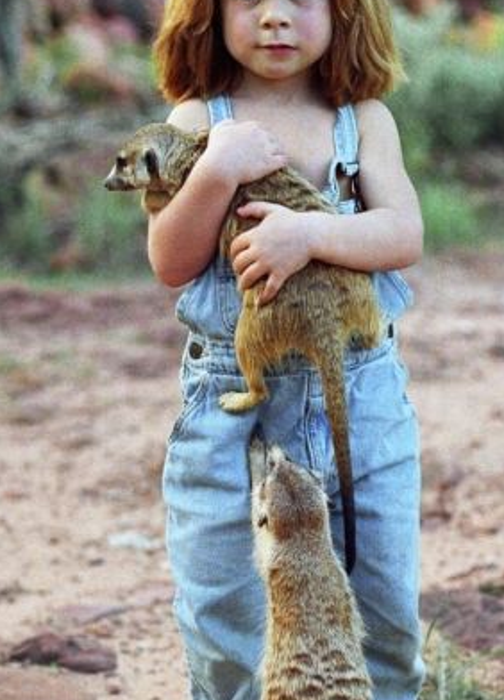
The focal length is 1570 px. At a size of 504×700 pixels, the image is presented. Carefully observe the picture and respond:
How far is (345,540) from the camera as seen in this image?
280cm

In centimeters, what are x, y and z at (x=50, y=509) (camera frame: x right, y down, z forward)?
(-63, 50, 496)

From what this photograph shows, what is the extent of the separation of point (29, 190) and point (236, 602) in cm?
562

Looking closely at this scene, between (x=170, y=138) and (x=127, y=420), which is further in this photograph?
(x=127, y=420)

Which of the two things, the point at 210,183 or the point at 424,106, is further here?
the point at 424,106

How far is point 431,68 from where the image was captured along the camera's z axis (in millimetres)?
9487

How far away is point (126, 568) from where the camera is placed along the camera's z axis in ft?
14.9

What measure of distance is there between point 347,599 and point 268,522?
194 mm

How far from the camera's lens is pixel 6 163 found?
332 inches

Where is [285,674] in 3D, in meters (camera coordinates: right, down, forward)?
(0.06, 0.55, 2.65)

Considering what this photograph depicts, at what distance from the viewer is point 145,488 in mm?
5128

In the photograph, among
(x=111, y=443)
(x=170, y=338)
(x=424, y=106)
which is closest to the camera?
(x=111, y=443)

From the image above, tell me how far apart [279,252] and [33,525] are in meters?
2.39

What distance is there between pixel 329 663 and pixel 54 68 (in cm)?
757

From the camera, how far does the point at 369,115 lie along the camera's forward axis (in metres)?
2.96

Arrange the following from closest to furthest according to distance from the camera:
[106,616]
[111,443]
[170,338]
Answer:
[106,616], [111,443], [170,338]

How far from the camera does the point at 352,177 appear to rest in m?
2.92

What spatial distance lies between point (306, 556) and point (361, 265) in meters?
0.52

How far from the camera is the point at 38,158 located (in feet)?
27.9

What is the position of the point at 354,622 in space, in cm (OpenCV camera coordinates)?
(18, 47, 272)

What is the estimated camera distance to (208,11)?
9.41 ft

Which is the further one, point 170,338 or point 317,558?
point 170,338

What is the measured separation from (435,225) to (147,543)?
408 centimetres
